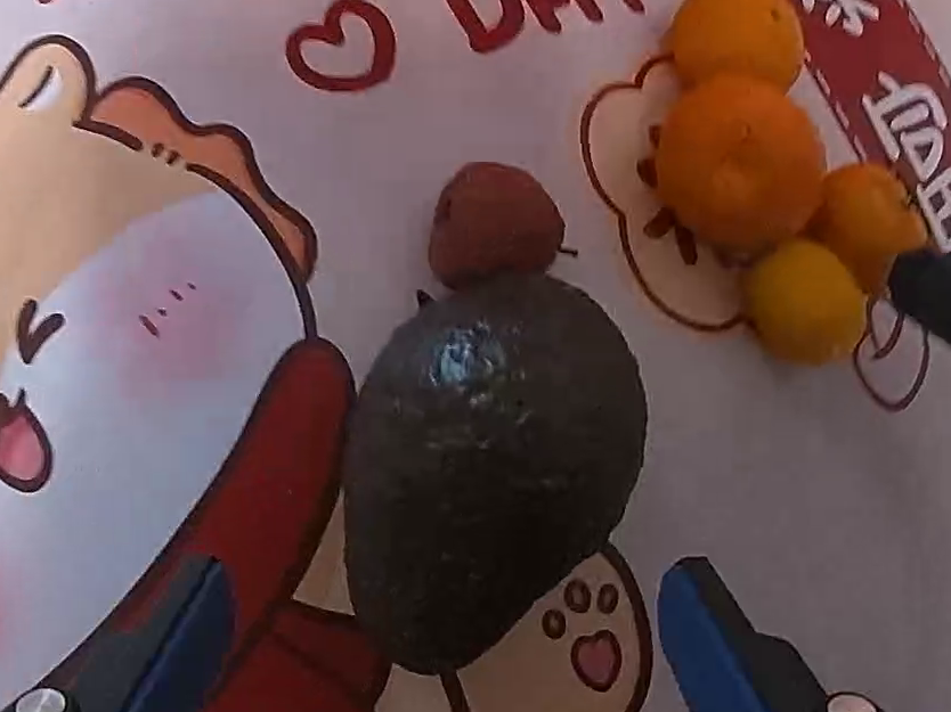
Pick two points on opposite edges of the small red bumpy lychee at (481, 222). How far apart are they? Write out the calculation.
True size: about 2.9 cm
Opposite edges: (431, 233), (557, 207)
Size in the image = sqrt((557 - 431)^2 + (233 - 207)^2) = 129 px
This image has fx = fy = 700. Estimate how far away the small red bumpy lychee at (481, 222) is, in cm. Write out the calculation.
Distance from the camera = focal length * true size / size in the image = 700 * 2.9 / 129 = 15.7 cm
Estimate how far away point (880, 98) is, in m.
0.210
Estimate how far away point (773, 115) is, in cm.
14.9
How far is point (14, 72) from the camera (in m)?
0.150
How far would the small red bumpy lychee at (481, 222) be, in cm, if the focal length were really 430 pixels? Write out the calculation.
Distance from the camera = focal length * true size / size in the image = 430 * 2.9 / 129 = 9.7 cm
